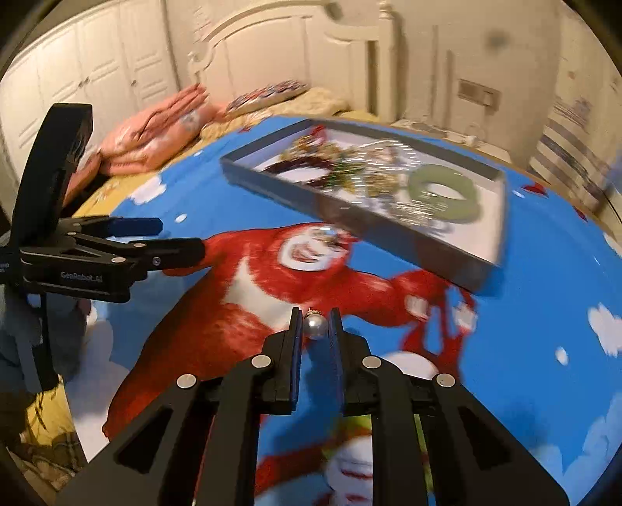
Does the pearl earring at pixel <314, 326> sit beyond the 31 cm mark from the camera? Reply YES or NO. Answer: NO
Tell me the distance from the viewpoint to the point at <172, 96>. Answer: 88.4 cm
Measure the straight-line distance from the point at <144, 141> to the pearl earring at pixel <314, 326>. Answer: 110.4 cm
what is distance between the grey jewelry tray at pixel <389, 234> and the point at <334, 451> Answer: 14.0 cm
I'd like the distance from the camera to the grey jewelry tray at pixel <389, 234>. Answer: 16.2 cm
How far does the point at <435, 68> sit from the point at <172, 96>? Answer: 125.2 cm
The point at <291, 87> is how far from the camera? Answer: 83.4 cm
